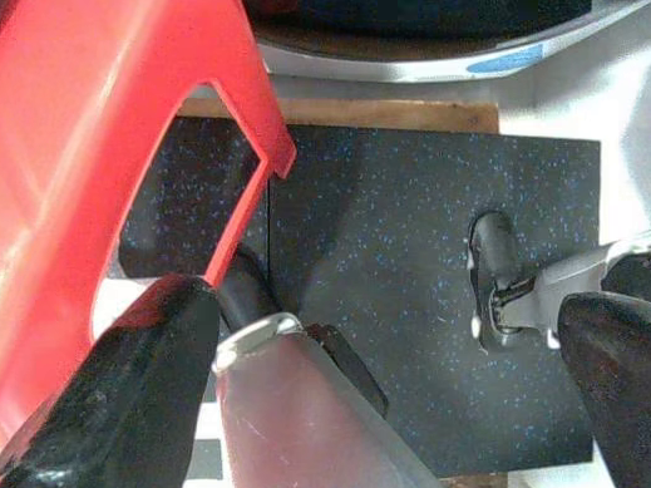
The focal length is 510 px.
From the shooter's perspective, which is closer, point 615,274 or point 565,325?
point 565,325

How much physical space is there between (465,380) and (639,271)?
1.355 feet

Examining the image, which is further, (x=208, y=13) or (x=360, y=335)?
(x=360, y=335)

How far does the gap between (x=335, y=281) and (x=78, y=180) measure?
49.3 centimetres

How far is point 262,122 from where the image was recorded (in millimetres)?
407

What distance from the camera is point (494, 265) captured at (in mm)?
670

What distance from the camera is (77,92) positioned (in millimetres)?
193

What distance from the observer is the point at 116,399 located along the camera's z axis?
2.43 inches

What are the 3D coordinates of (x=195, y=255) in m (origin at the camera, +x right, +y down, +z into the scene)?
(-0.165, 0.014, 0.650)

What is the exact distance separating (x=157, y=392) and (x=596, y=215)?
789mm

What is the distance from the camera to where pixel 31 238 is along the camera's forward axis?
0.188 meters

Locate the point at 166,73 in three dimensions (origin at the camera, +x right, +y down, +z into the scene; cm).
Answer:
(-7.2, -7.7, 23.2)

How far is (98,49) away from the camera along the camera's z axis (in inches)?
7.66

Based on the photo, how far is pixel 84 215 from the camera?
0.207 m

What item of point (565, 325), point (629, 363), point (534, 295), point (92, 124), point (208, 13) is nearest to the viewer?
point (629, 363)

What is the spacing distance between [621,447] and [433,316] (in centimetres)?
62.3

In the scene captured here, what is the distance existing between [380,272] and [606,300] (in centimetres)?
59.0

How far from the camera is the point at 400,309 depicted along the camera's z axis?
0.684 meters

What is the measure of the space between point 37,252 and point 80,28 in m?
0.085

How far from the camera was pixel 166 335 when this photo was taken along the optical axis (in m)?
0.074

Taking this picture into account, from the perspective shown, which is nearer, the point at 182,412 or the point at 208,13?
the point at 182,412

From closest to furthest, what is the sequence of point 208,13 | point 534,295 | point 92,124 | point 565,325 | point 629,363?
point 629,363, point 565,325, point 92,124, point 208,13, point 534,295

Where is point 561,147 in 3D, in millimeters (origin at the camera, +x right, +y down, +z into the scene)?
(335, -138, 713)
